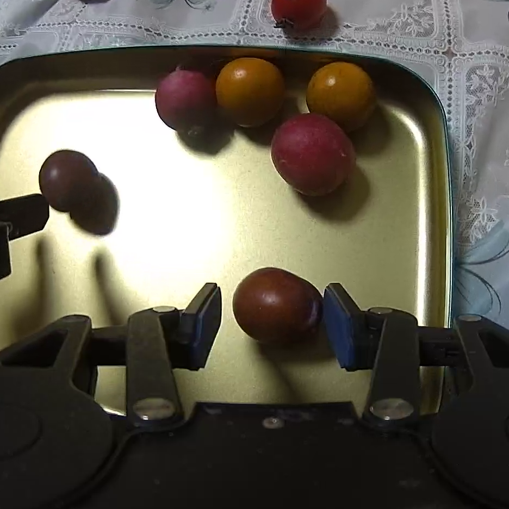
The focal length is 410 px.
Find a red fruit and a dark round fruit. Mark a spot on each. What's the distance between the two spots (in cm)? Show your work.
Red fruit: at (312, 152), depth ≈ 19.1 cm
Dark round fruit: at (275, 306), depth ≈ 14.8 cm
Gap in the image plane ≈ 6.4 cm
Depth gap = 19.1 − 14.8 = 4.3 cm
Distance = √(gap in the image plane² + depth gap²) = √(6.4² + 4.3²) = 7.7 cm
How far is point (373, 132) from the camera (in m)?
0.226
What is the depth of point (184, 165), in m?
0.232
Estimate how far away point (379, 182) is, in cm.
21.7
